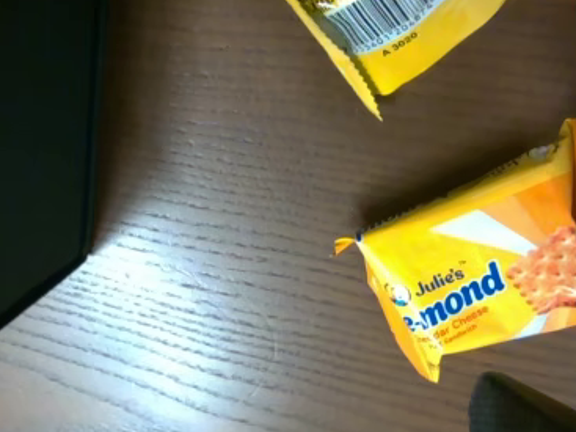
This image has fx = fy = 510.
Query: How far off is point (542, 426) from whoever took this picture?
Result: 0.077 metres from the camera.
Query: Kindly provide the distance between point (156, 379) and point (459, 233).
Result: Around 0.137 metres, point to point.
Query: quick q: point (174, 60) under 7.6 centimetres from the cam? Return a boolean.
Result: False
